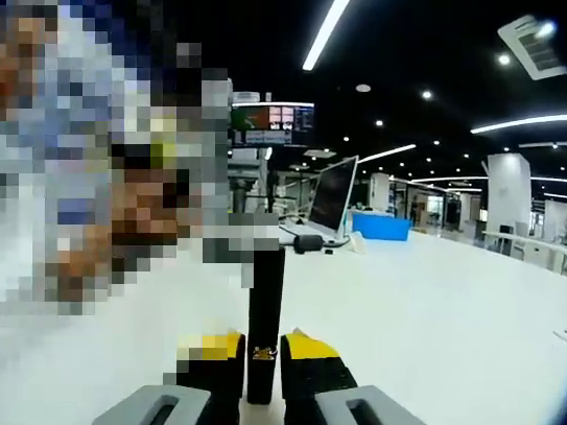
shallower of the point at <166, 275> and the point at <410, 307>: point at <410, 307>
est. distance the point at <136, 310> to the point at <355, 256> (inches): 19.6
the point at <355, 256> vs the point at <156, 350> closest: point at <156, 350>
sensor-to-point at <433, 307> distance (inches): 9.5
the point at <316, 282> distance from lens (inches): 13.6
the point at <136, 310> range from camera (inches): 7.7
